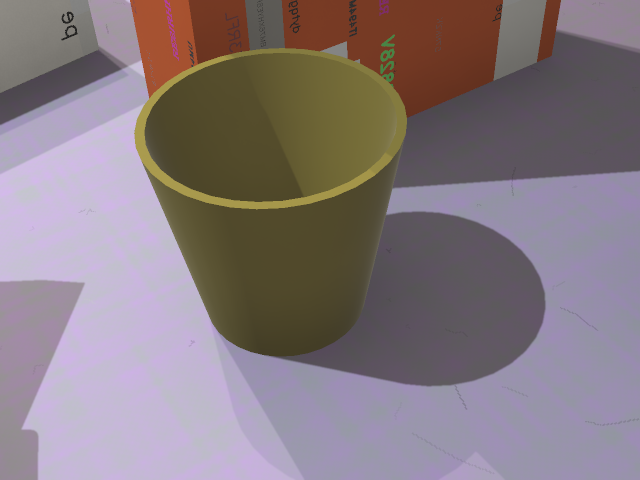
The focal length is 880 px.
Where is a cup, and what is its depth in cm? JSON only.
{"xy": [276, 153], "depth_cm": 31.4}
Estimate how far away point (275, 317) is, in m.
0.278
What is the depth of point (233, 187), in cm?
31.6
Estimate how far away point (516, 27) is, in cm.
40.1
